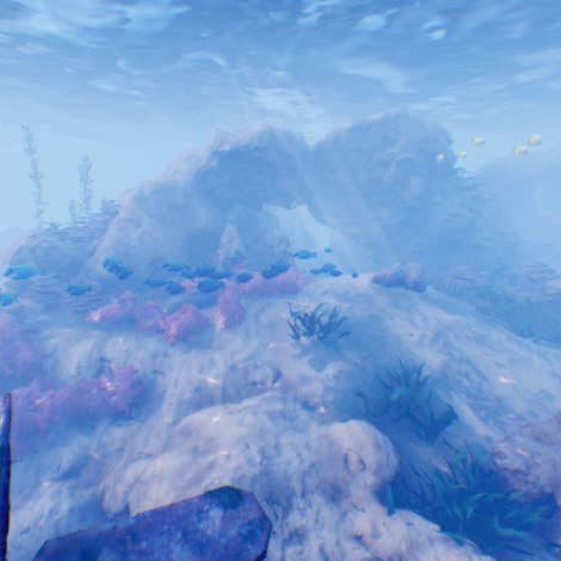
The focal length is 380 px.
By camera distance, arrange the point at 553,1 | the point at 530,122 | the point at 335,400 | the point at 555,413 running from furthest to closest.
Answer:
the point at 530,122, the point at 553,1, the point at 335,400, the point at 555,413

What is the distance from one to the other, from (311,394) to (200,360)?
3.43m

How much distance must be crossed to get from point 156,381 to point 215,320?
7.82 ft

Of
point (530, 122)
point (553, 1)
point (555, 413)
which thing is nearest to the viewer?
point (555, 413)

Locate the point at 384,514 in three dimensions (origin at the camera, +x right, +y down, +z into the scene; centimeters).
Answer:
(172, 385, 672)

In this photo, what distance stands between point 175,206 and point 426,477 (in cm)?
1358

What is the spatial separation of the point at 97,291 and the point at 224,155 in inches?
321

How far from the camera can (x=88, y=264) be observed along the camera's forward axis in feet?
48.3

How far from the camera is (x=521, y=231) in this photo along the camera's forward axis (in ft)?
90.4

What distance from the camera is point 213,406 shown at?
9513 millimetres

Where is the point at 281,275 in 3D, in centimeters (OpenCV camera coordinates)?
(2, -26, 1452)

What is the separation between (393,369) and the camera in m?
9.92

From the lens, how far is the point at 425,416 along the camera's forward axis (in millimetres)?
8593

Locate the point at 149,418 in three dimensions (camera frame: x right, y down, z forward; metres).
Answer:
(-3.44, 3.57, 10.29)

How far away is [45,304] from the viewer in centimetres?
1364

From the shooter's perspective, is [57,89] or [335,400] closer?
[335,400]

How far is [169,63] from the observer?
19.6m

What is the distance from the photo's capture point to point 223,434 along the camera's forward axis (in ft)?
26.7

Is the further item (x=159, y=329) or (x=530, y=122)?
(x=530, y=122)

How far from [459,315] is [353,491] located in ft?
26.3

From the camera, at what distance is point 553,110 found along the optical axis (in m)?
31.7

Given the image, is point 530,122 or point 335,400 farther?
point 530,122

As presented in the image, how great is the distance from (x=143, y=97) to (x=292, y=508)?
28566 millimetres
